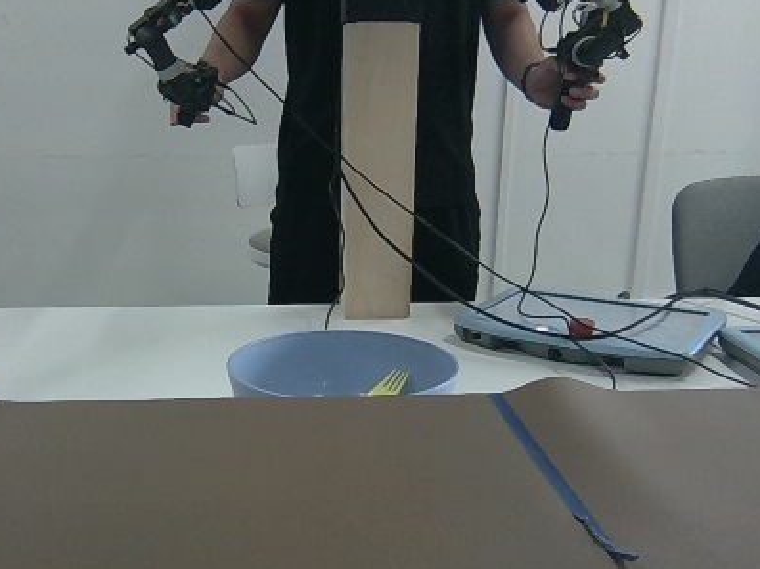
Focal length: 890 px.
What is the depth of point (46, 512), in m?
0.48
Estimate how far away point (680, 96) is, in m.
2.48
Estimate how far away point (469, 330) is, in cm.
113.0
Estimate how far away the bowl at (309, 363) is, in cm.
76.1
